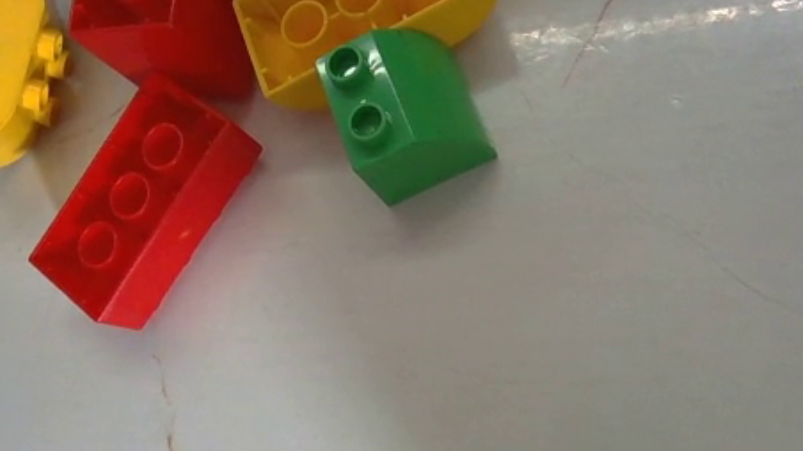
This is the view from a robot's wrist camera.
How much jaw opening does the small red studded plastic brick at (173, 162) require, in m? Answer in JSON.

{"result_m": 0.036}

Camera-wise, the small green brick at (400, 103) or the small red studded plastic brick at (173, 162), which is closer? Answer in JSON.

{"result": "small green brick"}

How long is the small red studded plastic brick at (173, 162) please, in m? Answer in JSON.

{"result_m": 0.063}

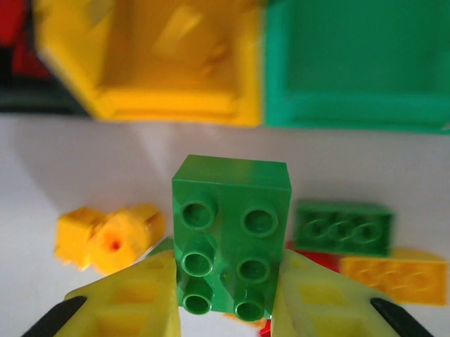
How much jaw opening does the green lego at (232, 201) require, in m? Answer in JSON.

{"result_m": 0.032}

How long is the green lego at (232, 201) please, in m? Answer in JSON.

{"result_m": 0.049}

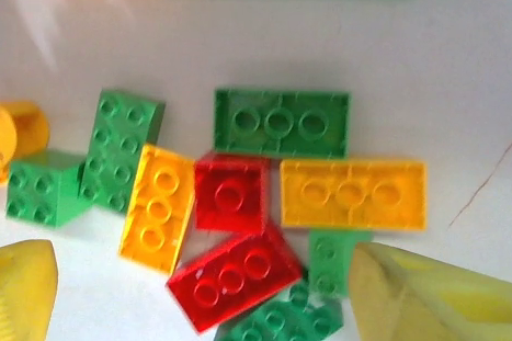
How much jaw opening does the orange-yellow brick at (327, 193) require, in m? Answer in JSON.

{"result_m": 0.032}

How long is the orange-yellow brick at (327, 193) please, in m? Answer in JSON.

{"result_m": 0.064}

